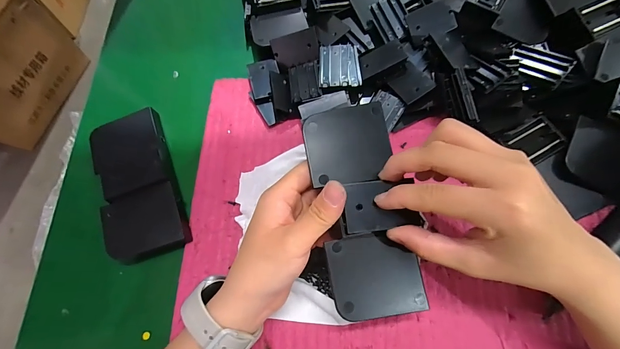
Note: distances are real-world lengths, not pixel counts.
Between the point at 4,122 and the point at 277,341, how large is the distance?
55.18 inches

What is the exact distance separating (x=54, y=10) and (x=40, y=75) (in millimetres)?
379

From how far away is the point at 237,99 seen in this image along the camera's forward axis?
0.368 meters

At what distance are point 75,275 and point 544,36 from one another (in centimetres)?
55.1

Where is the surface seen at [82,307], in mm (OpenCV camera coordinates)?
(-220, 129, 296)

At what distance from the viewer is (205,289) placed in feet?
0.757

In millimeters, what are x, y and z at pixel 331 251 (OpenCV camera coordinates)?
(16, 56, 225)

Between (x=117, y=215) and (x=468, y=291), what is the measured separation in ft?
1.115

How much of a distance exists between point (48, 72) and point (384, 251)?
60.81 inches

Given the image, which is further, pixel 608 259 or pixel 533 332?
pixel 533 332

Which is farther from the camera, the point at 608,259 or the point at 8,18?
the point at 8,18

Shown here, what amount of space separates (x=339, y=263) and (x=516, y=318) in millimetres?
177

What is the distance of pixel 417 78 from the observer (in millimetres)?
335

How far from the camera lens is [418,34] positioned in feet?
1.123

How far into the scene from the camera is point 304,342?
0.270 m

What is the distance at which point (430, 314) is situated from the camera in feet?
0.897

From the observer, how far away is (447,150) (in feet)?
0.625

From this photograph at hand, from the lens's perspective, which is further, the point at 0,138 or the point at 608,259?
the point at 0,138

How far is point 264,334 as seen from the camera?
0.273 meters

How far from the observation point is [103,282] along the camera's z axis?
30.3 centimetres

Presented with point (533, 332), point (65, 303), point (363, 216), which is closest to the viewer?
point (363, 216)

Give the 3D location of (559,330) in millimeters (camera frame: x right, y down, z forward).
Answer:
(214, 134, 263)

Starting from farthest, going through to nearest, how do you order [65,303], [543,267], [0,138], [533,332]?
[0,138]
[65,303]
[533,332]
[543,267]
